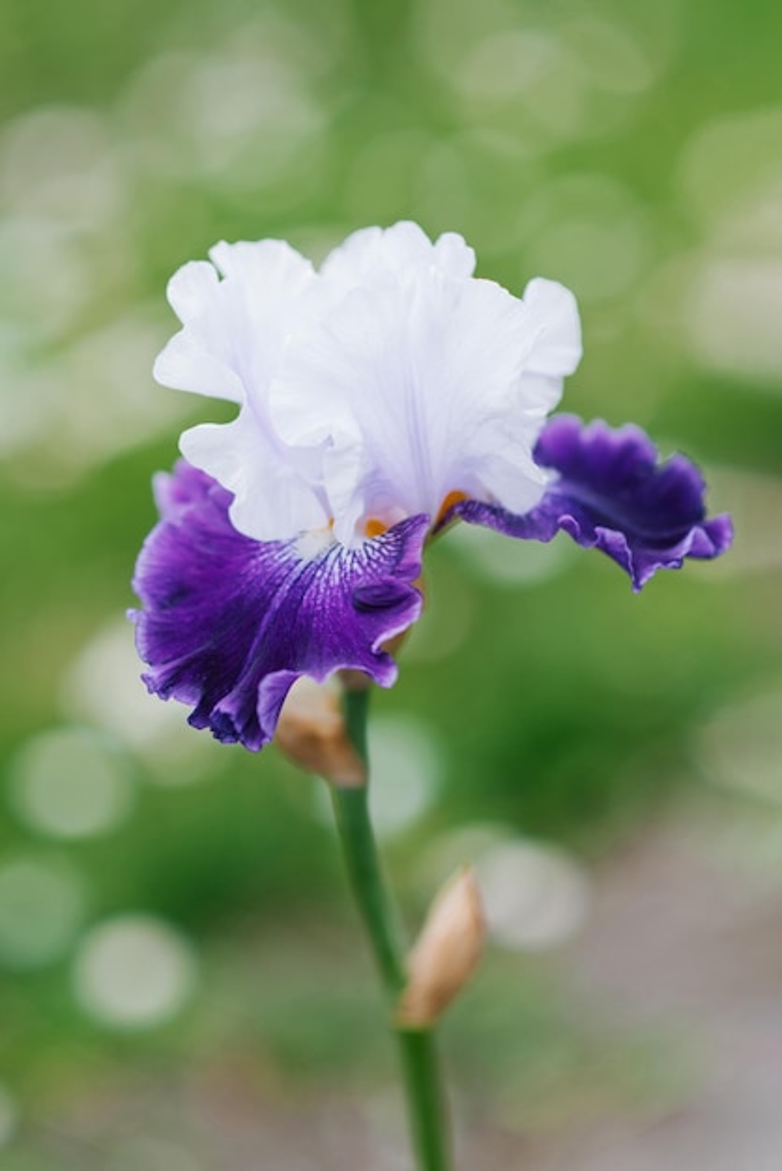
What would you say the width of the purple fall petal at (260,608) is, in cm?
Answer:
6.2 centimeters
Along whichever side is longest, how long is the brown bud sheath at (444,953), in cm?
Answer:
4.0 centimeters
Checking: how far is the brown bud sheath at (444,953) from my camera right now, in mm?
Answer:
599 millimeters
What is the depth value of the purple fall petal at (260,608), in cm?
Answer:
54.5 centimeters
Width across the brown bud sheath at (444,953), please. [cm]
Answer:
1.6 centimeters
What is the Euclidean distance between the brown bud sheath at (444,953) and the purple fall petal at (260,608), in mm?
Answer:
108 millimeters
